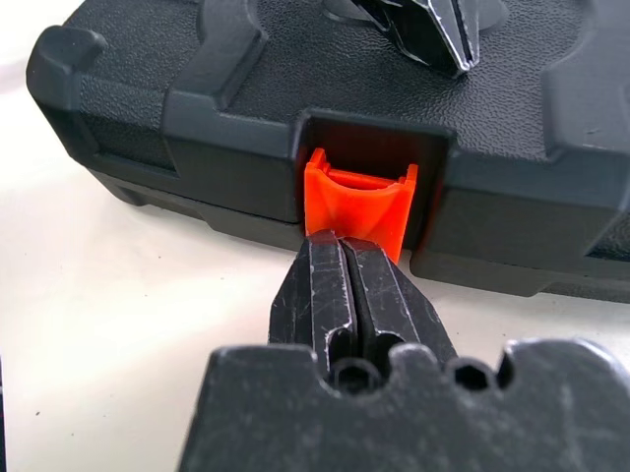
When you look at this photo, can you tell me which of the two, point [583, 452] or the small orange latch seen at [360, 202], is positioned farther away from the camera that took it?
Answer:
small orange latch seen at [360, 202]
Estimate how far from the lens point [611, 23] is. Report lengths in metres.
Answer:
0.101
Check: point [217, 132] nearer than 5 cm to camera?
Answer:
no
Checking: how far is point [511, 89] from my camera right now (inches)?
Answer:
3.7
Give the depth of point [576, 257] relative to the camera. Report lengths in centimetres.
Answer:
9.5
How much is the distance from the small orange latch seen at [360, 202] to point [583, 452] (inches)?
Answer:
2.3
